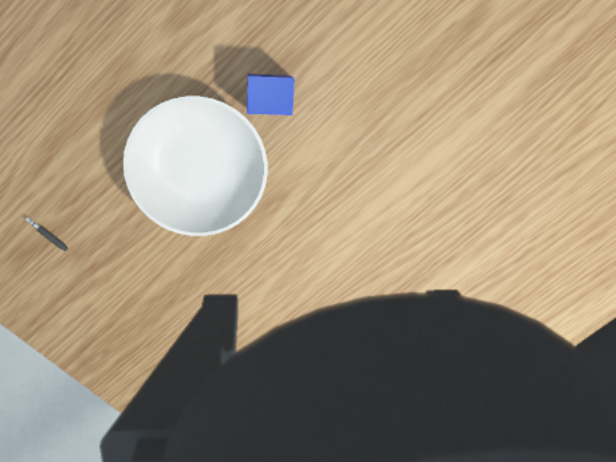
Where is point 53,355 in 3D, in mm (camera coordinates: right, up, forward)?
(-269, -130, 487)

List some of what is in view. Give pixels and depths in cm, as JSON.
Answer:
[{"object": "bowl", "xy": [195, 166], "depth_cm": 43.1}, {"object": "plug", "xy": [48, 235], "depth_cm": 43.3}, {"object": "block", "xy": [270, 94], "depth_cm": 38.5}]

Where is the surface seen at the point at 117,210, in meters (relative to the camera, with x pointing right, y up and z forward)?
(-0.182, 0.020, 0.440)

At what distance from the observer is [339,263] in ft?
1.61

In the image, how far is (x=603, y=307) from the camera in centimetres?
55.1

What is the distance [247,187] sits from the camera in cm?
43.4

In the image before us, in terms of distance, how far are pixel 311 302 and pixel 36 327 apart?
0.28m

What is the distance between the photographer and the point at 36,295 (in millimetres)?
460

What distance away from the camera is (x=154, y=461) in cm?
7.9

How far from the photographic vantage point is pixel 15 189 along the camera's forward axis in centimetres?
41.9

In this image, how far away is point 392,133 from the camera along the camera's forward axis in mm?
448

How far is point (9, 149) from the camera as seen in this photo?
1.333ft
